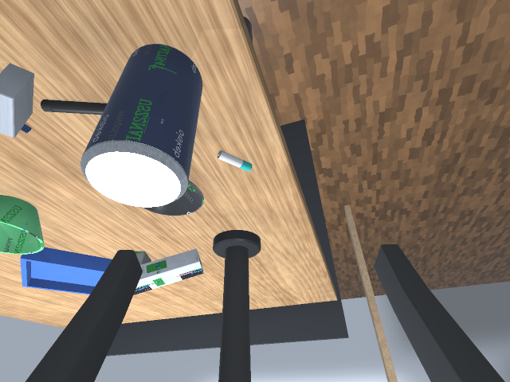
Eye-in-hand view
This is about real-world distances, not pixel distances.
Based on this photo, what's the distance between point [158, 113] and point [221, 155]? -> 6 inches
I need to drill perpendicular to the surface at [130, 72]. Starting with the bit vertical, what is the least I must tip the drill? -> 89°
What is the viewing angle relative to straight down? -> 54°
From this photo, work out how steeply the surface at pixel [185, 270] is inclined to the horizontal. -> 17°
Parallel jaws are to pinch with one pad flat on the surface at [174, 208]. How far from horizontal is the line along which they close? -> 43°
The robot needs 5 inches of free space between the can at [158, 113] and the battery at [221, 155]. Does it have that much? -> no
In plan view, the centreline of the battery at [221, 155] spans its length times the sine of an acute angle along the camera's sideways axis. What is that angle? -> 54°
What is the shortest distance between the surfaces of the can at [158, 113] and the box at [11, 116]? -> 3 inches
